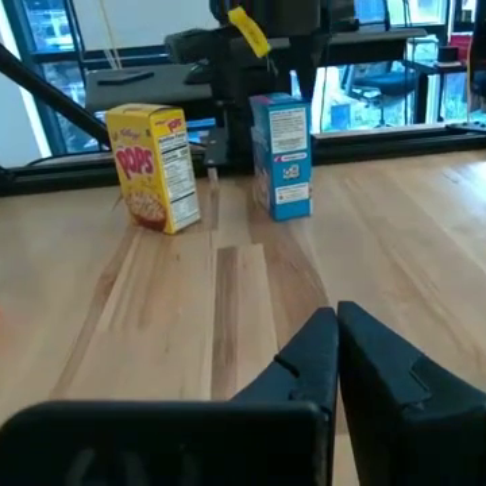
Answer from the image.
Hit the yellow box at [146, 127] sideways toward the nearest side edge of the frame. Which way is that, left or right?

left

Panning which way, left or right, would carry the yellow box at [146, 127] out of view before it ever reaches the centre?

right

